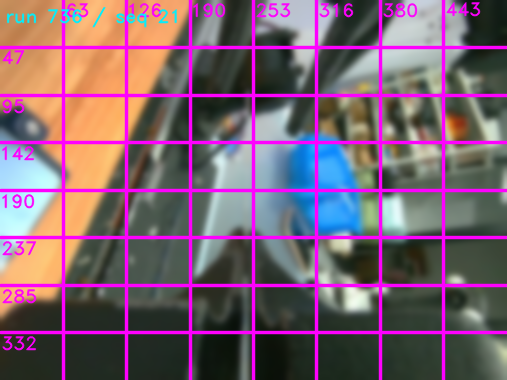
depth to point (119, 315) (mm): 33
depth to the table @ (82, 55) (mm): 315
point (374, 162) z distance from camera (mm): 4593
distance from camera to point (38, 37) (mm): 277
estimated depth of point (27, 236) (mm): 241
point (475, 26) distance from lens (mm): 375
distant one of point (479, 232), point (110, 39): point (479, 232)
